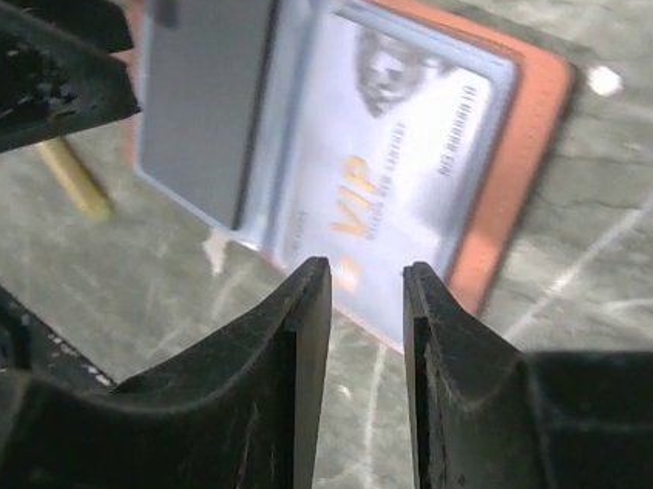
range to the whitish-grey credit card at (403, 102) from gripper tips = 45mm
